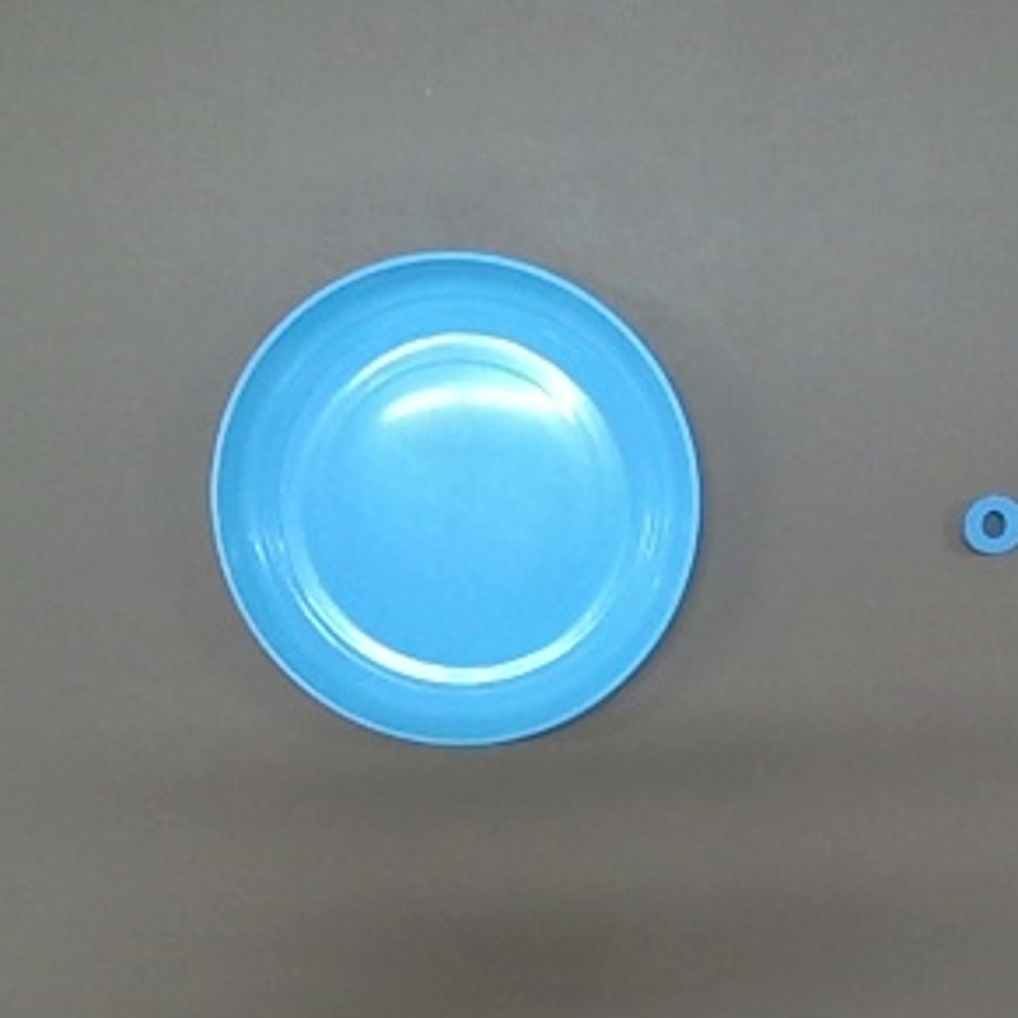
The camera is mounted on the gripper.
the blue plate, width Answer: 7.8 in
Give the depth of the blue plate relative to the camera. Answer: 22.3 in
